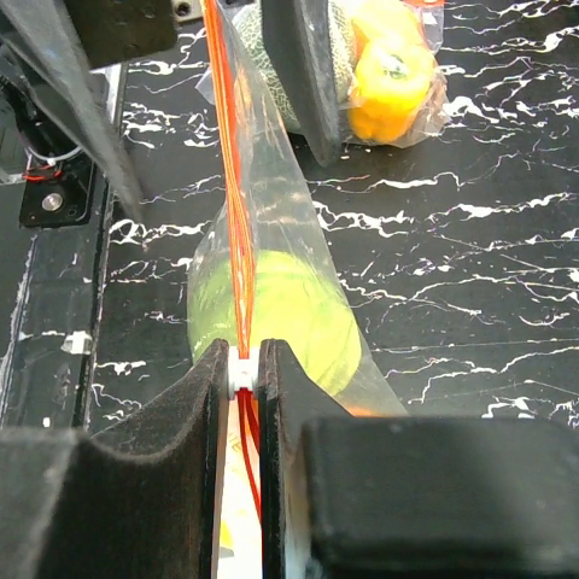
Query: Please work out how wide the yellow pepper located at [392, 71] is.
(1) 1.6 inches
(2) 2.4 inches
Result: 2
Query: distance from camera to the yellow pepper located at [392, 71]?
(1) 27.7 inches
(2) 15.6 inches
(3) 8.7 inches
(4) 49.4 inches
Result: 2
